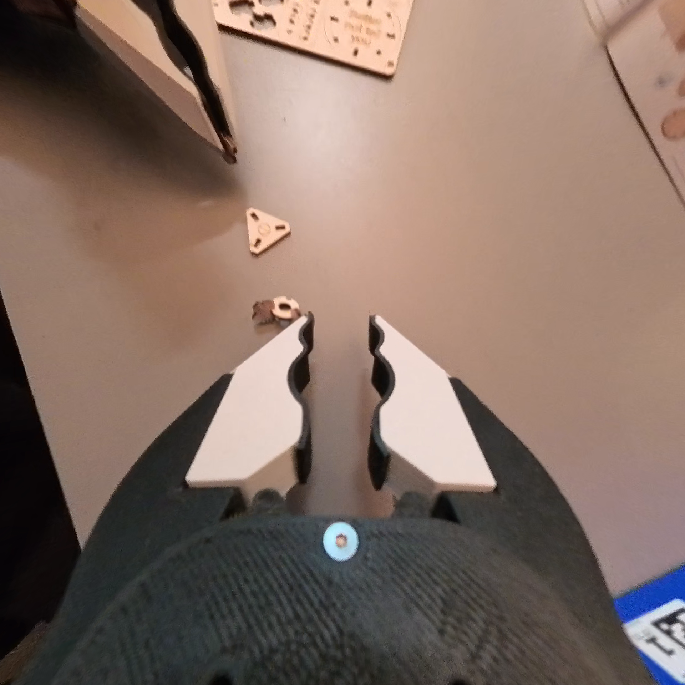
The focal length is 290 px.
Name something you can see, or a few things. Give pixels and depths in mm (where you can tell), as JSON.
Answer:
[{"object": "ring", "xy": [282, 307]}, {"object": "printed sheet", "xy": [648, 92], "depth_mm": 203}, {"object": "triangle", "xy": [266, 230], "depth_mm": 183}]

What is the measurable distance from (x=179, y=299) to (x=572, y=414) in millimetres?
259

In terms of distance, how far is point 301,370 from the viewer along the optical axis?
0.10 m

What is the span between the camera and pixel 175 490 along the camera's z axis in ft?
0.20

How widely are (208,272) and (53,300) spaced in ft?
0.30

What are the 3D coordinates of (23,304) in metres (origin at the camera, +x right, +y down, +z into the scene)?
(-0.188, -0.022, 0.169)

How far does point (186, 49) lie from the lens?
0.14 m

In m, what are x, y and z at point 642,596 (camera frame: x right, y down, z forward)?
(0.177, 0.150, 0.169)

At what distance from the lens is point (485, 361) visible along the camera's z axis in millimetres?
186

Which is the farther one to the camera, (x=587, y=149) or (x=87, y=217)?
(x=587, y=149)

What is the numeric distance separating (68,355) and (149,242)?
8.1 cm

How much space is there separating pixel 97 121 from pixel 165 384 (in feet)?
0.57

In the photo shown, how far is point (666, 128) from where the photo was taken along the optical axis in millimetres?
201

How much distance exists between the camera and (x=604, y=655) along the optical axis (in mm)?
41

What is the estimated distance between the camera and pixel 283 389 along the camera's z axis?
0.09m

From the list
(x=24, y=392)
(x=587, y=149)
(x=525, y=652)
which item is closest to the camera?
(x=525, y=652)

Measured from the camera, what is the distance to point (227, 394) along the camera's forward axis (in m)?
0.09

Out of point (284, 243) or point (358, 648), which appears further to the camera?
point (284, 243)
